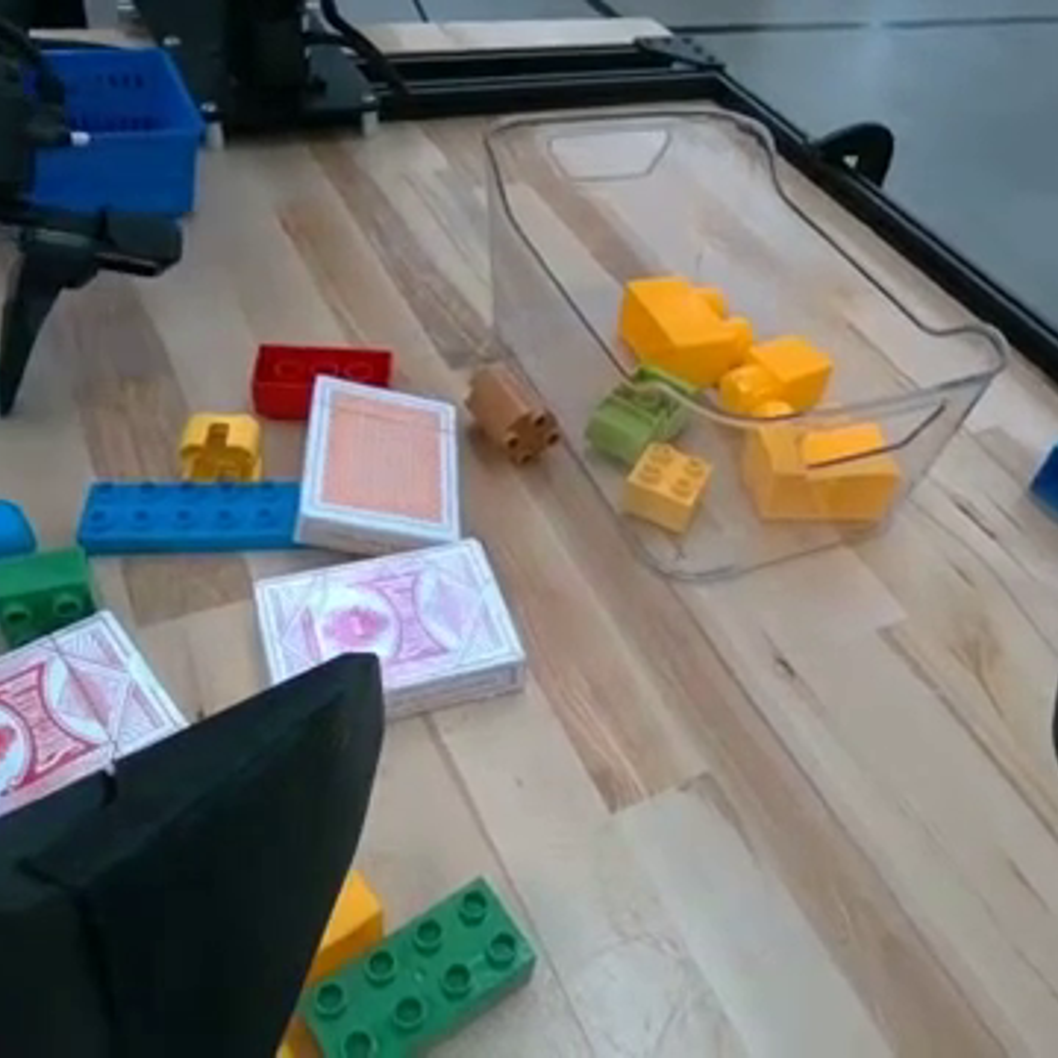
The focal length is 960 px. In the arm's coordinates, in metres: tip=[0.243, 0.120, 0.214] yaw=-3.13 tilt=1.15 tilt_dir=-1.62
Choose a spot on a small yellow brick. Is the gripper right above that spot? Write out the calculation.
Small yellow brick: pixel (665, 486)
Spot straight below the gripper: below the image
Offset right in the image: about 0.029 m
Offset up in the image: about 0.244 m
Image right, in the arm's axes = (cos(yaw), sin(yaw)) = (cos(-3.13), sin(-3.13)) = (-1.000, -0.012)
Image up, in the arm's axes = (-sin(yaw), cos(yaw)) = (0.012, -1.000)
Move = offset right * image right + offset up * image up = 0.029 * (-1.000, -0.012) + 0.244 * (0.012, -1.000) = (-0.026, -0.244) m
New position = tip + move = (0.243, 0.120) + (-0.026, -0.244) = (0.217, -0.124) m
Length of the move = sqrt((-0.026)^2 + (-0.244)^2) = 0.245 m
Lined up (within 0.02 m)? 0.245 >= 0.02, so no
